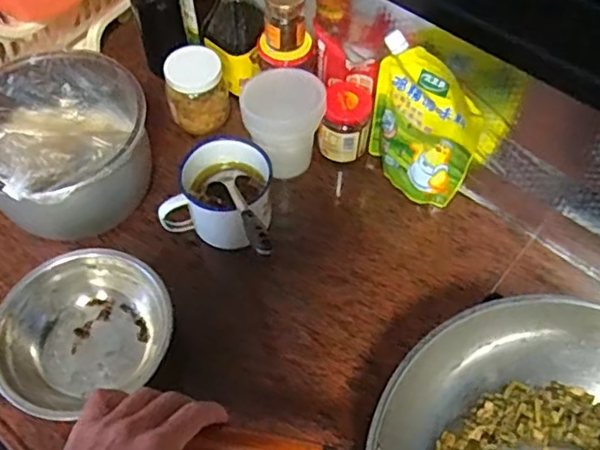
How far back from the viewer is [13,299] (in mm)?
650

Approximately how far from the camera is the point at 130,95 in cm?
72.0

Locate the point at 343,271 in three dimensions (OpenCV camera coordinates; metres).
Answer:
(0.053, 0.056, 0.737)

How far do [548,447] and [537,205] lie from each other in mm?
318

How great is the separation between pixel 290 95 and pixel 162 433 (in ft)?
1.39

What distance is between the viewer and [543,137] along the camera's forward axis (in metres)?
0.80

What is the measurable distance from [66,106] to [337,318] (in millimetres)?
414

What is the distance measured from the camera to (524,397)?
1.935ft

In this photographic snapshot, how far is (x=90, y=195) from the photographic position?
0.74 metres

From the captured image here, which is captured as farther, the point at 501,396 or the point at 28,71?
the point at 28,71

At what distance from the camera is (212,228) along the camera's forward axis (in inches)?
28.84

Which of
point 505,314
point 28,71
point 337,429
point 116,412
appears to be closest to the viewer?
point 116,412

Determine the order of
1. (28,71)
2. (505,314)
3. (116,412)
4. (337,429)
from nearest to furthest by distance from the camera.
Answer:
1. (116,412)
2. (505,314)
3. (337,429)
4. (28,71)

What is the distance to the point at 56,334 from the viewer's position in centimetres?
68.1

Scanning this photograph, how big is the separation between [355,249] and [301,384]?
182mm

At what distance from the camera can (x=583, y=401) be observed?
58.5 centimetres

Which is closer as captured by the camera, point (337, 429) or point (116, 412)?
point (116, 412)

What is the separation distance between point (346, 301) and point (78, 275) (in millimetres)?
309

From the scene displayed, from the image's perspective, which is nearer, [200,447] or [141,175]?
[200,447]

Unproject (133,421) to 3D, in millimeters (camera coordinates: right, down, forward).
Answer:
(-119, 140, 433)

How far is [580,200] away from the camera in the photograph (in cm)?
68.4

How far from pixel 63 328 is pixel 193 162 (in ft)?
0.79

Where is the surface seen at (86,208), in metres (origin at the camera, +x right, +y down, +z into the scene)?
(-0.262, -0.020, 0.747)
